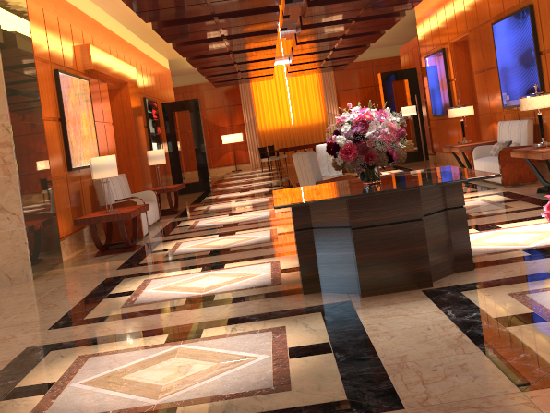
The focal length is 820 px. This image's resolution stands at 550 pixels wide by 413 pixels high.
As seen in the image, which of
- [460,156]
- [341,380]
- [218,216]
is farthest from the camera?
[460,156]

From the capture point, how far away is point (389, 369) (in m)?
4.14

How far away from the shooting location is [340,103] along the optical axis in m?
33.3

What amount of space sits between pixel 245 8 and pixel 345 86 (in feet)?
68.1

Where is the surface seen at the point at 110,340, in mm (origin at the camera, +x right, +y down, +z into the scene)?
(-1124, 908, 5690)

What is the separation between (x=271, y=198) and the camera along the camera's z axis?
16.3m

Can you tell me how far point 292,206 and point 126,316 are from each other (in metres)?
1.71

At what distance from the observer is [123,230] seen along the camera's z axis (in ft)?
34.2

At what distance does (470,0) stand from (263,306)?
34.4ft

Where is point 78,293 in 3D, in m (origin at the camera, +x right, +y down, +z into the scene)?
(-1.87, 0.82, 7.90)

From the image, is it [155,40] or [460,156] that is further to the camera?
[155,40]

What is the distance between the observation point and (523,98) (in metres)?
10.2

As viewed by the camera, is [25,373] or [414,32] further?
[414,32]

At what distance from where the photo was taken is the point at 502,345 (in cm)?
426

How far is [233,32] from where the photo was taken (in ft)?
50.6

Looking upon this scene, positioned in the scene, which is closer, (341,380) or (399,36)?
(341,380)

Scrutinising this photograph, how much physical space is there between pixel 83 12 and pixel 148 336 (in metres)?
9.79

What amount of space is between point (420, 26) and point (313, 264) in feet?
47.6

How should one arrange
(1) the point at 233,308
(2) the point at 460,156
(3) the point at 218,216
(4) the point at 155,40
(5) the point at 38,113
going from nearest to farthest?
(1) the point at 233,308
(5) the point at 38,113
(3) the point at 218,216
(2) the point at 460,156
(4) the point at 155,40

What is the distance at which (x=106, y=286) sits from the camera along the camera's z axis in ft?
26.4

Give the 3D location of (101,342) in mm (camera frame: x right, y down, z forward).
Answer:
(-1177, 917, 5670)

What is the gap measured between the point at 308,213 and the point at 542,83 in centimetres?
673

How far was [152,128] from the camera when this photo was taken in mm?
20277
